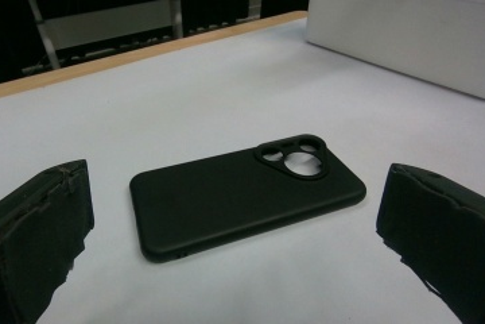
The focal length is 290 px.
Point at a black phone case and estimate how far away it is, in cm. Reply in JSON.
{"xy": [216, 199], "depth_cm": 20.0}
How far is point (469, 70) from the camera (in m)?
0.313
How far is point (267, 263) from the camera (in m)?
0.174
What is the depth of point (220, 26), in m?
2.528
